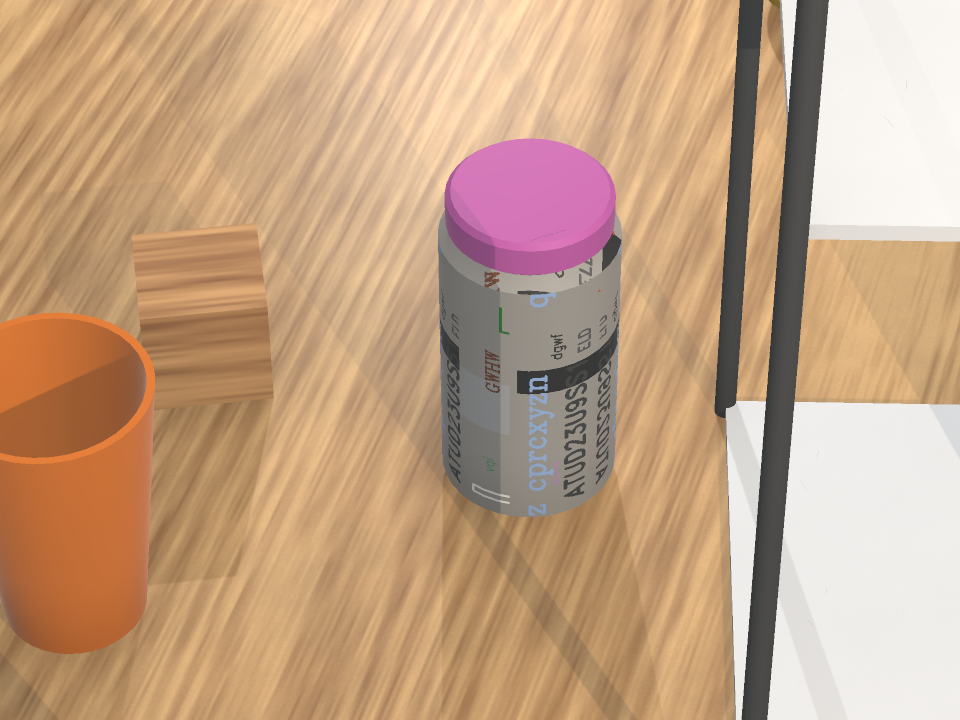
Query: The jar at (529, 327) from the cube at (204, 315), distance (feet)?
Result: about 0.5 ft
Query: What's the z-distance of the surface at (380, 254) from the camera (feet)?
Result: about 4.4 ft
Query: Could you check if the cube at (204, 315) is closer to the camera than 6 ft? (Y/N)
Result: Y
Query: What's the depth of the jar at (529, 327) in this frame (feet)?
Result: about 3.8 ft
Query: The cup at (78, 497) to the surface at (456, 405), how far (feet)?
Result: about 0.5 ft
